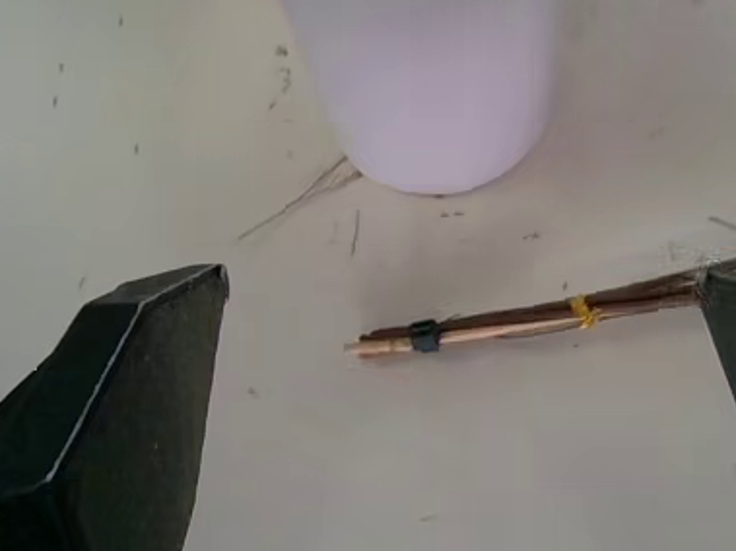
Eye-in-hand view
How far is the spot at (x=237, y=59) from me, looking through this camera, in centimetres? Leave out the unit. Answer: 28.8
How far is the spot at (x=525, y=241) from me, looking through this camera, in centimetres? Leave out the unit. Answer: 24.1
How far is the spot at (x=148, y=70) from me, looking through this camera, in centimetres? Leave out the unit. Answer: 29.3
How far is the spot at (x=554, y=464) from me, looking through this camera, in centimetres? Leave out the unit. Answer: 21.4
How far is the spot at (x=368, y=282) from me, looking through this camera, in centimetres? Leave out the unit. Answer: 24.5
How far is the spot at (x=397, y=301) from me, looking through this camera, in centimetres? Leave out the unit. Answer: 24.1
